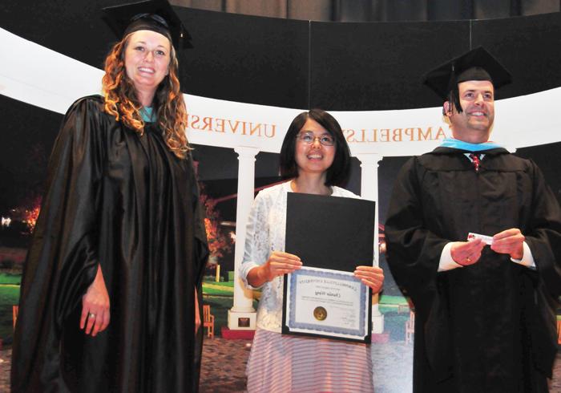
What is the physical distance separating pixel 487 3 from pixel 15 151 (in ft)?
12.5

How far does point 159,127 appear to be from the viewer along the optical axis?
2.69m

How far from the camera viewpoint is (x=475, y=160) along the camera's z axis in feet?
9.92

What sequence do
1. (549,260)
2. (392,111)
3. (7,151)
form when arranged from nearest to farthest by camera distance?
(549,260)
(7,151)
(392,111)

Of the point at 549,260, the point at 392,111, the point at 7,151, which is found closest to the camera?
the point at 549,260

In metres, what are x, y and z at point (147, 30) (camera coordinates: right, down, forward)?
(-0.61, -0.76, 2.70)

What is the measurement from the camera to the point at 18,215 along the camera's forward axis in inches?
138

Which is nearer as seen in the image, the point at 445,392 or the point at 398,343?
the point at 445,392

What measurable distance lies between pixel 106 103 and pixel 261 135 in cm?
179

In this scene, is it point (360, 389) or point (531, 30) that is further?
point (531, 30)

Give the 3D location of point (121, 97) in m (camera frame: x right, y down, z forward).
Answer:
(-0.70, -0.44, 2.58)

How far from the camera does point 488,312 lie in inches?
110

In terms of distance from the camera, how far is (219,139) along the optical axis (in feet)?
13.5

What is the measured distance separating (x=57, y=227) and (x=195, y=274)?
2.15 ft

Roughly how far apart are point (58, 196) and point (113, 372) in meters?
0.72

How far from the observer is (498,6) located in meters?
4.84

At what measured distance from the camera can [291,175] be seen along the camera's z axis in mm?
3201

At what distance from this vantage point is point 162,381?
2359 millimetres

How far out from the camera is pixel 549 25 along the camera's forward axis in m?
3.95

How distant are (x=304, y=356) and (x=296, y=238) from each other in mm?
574

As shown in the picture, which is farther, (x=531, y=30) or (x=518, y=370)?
(x=531, y=30)

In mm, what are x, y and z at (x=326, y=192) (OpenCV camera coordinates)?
(248, -24, 3156)

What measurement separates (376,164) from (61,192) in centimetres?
243
